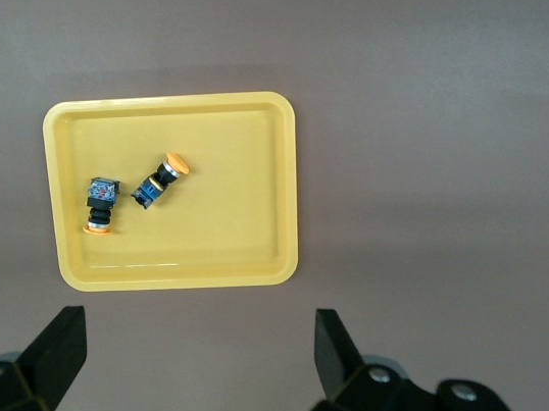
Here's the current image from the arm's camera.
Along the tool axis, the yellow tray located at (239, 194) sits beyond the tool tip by 15.5 in.
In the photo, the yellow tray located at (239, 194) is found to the right of the gripper.
